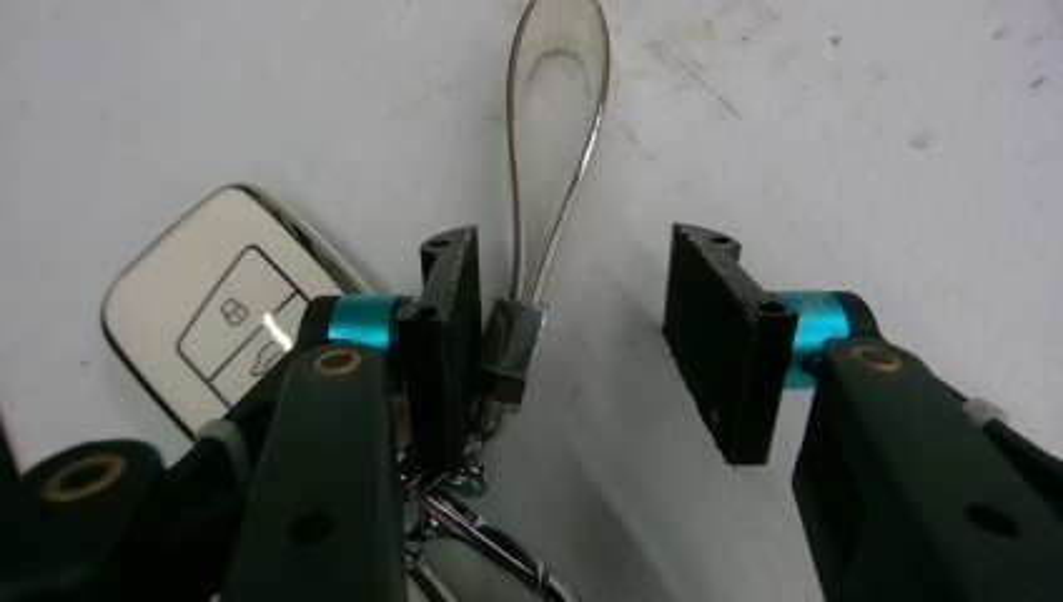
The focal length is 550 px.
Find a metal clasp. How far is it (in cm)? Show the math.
Position in the image: (512, 352)
Endpoints: (493, 397), (520, 303)
Apparent size = sqrt((520 - 493)**2 + (397 - 303)**2) = 98 px
Physical size ~ 1.7 cm
Depth = focal length * physical size / apparent size = 550 * 1.7 / 98 = 9.5 cm
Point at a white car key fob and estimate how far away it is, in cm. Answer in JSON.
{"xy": [214, 314], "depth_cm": 10.7}
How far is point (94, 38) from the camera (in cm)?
13.9
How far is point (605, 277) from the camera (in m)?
0.111
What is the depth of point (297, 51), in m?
0.134
